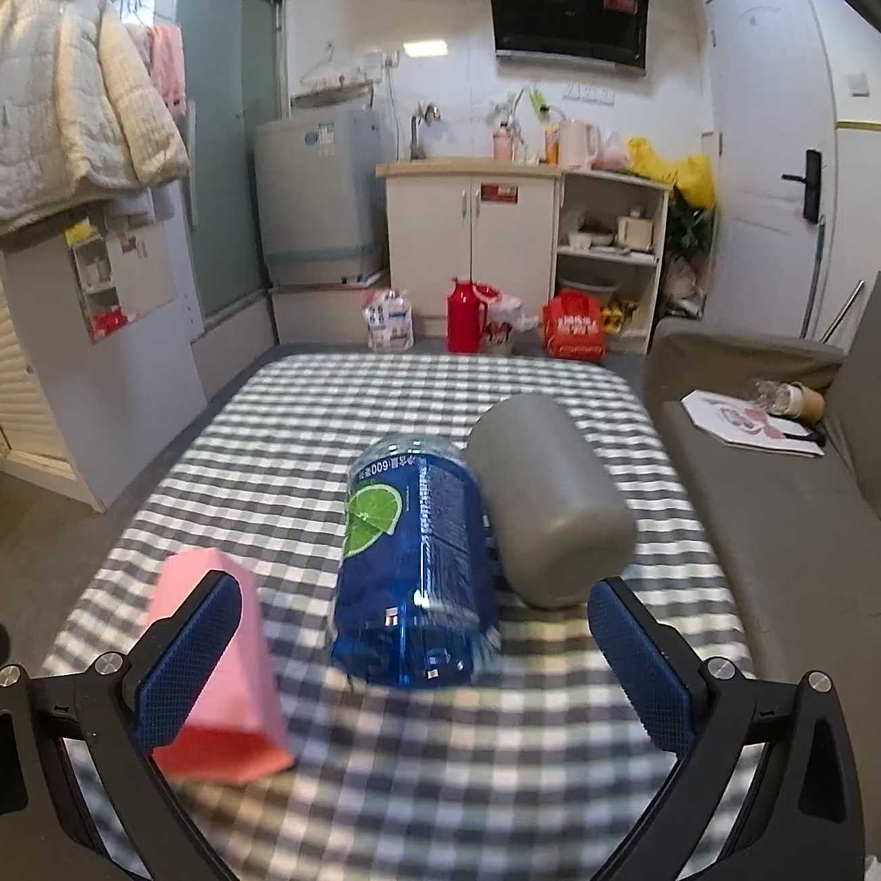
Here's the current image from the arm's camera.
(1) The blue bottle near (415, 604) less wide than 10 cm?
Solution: Yes
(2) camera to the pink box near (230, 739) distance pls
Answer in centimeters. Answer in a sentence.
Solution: The depth of the pink box near (230, 739) is 10.7 cm.
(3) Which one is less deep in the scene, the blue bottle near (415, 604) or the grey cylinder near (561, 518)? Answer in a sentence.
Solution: In the depth comparison of the blue bottle near (415, 604) and the grey cylinder near (561, 518), the closer one is the blue bottle.
